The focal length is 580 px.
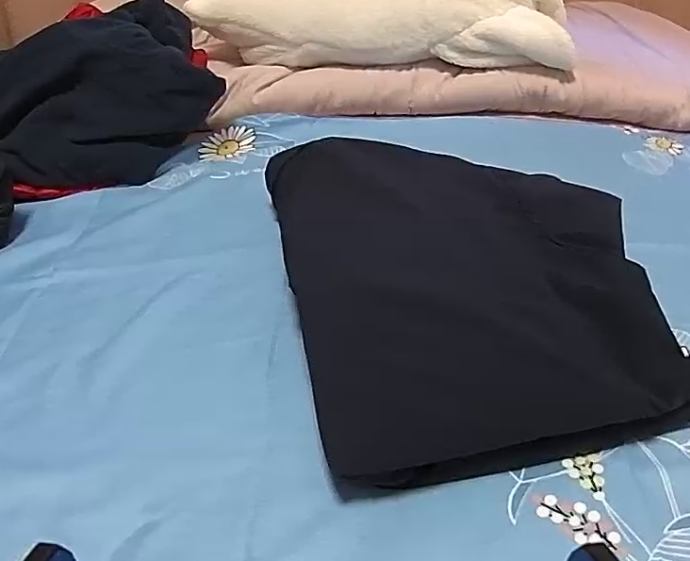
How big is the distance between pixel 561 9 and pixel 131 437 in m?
0.770

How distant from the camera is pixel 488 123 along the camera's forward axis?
2.335 ft

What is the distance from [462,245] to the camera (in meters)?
0.449

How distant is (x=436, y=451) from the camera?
0.304 meters

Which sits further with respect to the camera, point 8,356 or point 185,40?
point 185,40

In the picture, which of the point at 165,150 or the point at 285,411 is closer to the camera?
the point at 285,411

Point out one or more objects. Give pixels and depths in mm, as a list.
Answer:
- dark navy garment [479,305]: 400 mm
- white pillow [385,4]: 702 mm
- blue flowered bedspread [158,428]: 343 mm

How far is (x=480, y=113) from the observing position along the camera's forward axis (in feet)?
2.430

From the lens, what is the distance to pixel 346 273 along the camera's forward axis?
1.415 feet

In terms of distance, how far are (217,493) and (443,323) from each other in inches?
7.18

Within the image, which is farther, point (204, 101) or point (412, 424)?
point (204, 101)

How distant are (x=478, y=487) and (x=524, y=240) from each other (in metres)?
0.222

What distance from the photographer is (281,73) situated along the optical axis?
2.474 ft

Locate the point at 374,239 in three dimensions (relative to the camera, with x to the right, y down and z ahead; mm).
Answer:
(23, -32, 454)

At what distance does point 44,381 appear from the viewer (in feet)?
1.274

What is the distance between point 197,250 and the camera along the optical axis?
51.1cm

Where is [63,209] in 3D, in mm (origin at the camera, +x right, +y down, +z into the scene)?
(-312, -90, 607)

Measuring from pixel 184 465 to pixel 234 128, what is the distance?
0.506 m
